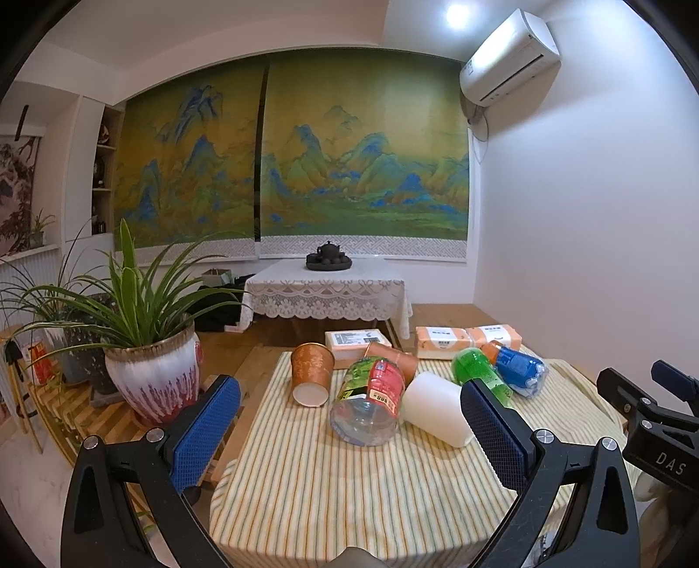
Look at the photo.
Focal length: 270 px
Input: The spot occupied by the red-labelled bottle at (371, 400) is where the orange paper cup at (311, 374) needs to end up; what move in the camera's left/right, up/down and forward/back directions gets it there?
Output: Right: 3.1 inches; down: 0.1 inches; back: 3.6 inches
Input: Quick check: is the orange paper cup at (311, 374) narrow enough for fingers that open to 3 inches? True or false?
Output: True
